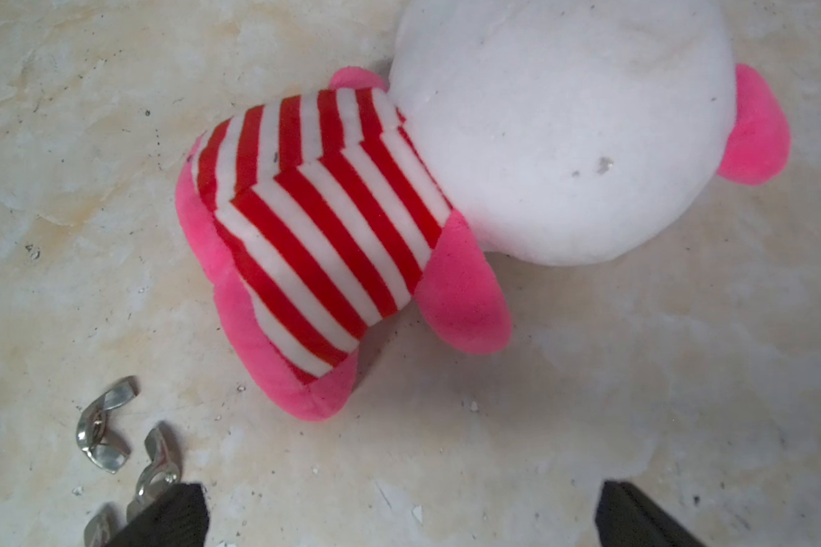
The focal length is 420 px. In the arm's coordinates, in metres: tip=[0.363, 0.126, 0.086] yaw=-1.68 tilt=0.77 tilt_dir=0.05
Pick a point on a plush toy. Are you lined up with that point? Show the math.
Plush toy: pixel (421, 162)
Spot straight below the gripper: (417, 465)
Offset right in the image ≈ 0.009 m
Offset up in the image ≈ 0.086 m
Image right, in the arm's axes = (cos(yaw), sin(yaw)) = (cos(-1.68), sin(-1.68)) = (-0.109, -0.994)
Image up, in the arm's axes = (-sin(yaw), cos(yaw)) = (0.994, -0.109)
Move = offset right * image right + offset up * image up = 0.009 * (-0.109, -0.994) + 0.086 * (0.994, -0.109) = (0.085, -0.018) m
Goal = tip + move = (0.363, 0.126) + (0.085, -0.018) = (0.448, 0.108) m
Length of the move = sqrt(0.085^2 + (-0.018)^2) = 0.087 m
Lined up (within 0.02 m)? 0.087 >= 0.02, so no
